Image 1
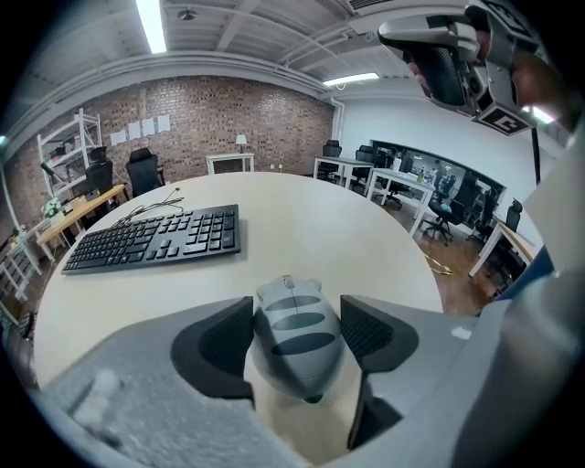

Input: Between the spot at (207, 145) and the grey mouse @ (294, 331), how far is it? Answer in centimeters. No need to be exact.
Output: 313
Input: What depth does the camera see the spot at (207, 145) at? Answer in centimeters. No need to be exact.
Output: 212
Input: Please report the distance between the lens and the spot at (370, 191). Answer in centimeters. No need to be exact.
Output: 170
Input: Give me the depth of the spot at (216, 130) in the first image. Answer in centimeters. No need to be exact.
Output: 207
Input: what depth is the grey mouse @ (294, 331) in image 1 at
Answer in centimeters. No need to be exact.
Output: 6
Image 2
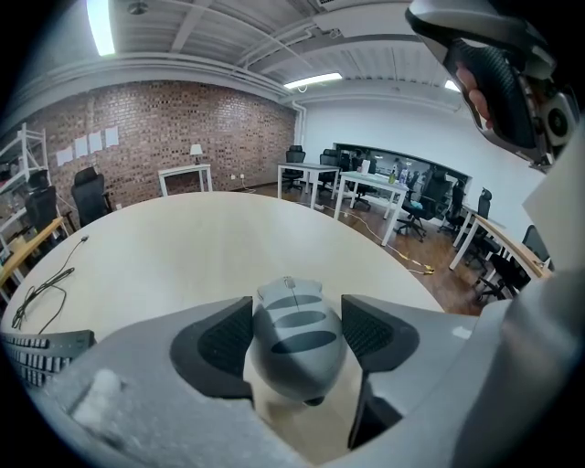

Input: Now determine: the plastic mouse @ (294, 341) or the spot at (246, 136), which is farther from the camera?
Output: spot at (246, 136)
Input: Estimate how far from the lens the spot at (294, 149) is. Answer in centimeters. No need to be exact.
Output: 316
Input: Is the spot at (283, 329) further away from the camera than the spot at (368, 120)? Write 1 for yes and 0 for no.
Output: 0
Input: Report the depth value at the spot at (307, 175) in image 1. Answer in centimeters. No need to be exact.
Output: 408
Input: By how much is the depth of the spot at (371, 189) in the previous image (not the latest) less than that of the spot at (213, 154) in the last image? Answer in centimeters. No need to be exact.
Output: 65
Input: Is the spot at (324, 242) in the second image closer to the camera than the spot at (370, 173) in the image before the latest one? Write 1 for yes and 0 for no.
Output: 1
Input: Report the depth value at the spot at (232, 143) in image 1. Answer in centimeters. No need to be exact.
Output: 239
